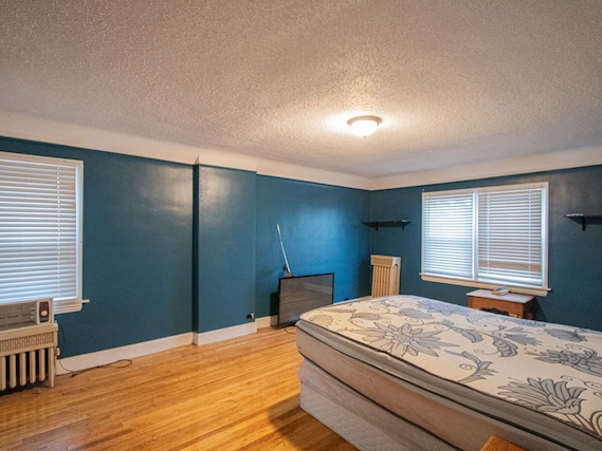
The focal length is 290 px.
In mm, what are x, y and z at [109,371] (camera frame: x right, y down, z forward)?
(-1903, 1453, 2897)

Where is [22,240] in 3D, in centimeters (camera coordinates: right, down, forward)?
(-257, 14, 272)

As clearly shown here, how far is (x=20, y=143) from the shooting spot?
2696 millimetres

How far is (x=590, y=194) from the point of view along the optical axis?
3300 mm

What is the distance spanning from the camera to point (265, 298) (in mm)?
4292

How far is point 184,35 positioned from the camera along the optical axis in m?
1.50

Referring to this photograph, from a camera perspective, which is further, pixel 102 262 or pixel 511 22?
pixel 102 262

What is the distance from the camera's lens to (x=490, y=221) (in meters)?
4.10

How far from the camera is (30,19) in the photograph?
4.60 ft

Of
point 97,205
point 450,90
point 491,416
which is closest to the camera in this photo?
point 491,416

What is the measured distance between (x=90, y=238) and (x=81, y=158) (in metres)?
0.81

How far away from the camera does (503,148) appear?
11.2 feet

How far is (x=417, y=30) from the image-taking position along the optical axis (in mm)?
1416

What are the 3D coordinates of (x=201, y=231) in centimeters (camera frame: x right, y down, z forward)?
(-123, 8, 359)

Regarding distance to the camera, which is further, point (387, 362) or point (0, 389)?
point (0, 389)

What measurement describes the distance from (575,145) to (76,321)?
225 inches

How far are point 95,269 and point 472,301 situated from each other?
4.46 metres

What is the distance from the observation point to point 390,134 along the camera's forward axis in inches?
119

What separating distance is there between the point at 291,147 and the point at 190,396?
2803 millimetres

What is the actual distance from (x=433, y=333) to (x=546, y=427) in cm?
87

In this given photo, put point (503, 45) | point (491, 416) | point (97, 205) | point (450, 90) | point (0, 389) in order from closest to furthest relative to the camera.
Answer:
point (491, 416) < point (503, 45) < point (450, 90) < point (0, 389) < point (97, 205)

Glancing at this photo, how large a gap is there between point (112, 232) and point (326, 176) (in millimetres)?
3247
